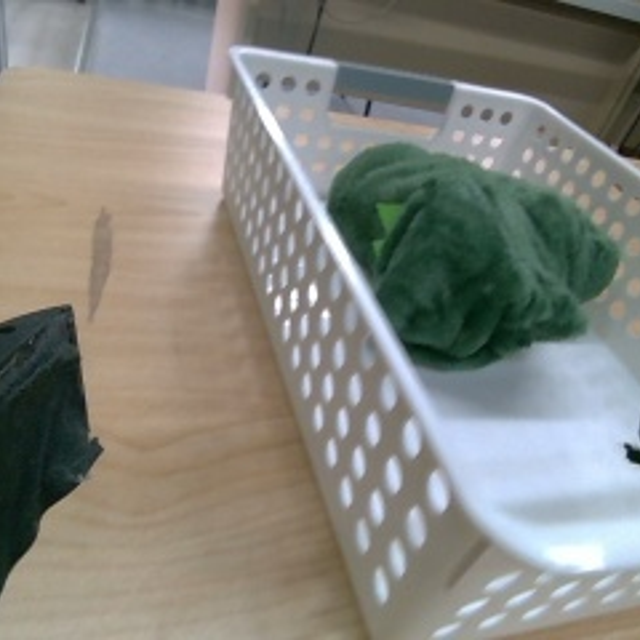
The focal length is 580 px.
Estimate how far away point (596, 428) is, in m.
0.266
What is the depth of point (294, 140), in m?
0.344
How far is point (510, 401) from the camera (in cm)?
26.7
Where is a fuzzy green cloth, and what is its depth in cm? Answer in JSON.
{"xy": [481, 254], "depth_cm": 23.8}
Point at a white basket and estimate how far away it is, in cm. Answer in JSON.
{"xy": [510, 534], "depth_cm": 11.1}
